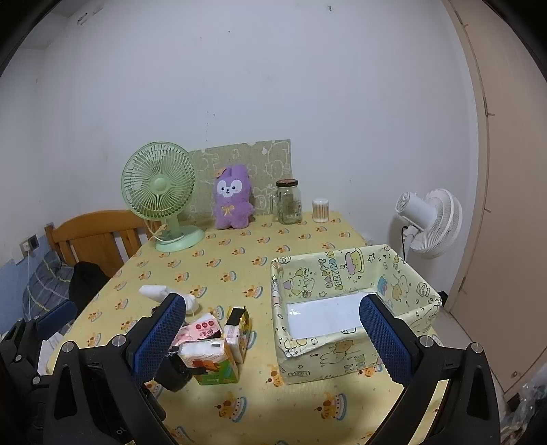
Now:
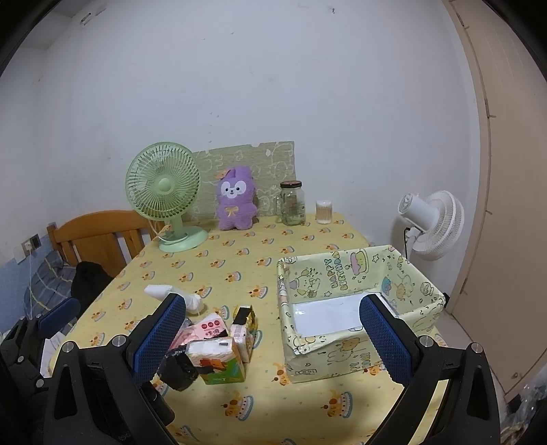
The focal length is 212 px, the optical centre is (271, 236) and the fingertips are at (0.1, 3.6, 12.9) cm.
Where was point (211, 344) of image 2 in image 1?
[203, 345]
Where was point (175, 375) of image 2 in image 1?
[169, 376]
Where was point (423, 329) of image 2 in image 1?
[419, 331]
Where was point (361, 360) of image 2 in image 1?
[355, 362]
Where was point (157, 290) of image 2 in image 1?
[152, 290]
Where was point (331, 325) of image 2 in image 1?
[327, 325]
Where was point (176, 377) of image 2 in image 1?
[171, 378]
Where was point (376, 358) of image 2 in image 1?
[372, 360]
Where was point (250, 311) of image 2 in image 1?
[244, 312]
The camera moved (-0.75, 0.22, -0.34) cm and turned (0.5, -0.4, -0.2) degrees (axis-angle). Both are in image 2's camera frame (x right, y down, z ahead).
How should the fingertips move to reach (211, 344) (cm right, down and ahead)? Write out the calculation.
Same point in image 1: (203, 345)
Lens distortion: too large to triangulate
Depth by eye ≈ 20.8 cm
Right of the camera ≈ -6.8 cm
Down from the camera ≈ 12.1 cm
Offset = (right, down, depth) - fingertips = (-6.8, 12.1, 20.8) - (0.1, 3.6, 12.9) = (-6.9, 8.5, 7.9) cm
Between the fingers? no
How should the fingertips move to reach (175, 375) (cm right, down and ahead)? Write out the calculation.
Same point in image 1: (169, 376)
Lens distortion: too large to triangulate
Depth by eye ≈ 20.2 cm
Right of the camera ≈ -12.1 cm
Down from the camera ≈ 17.5 cm
Offset = (right, down, depth) - fingertips = (-12.1, 17.5, 20.2) - (0.1, 3.6, 12.9) = (-12.2, 13.9, 7.3) cm
Between the fingers? no
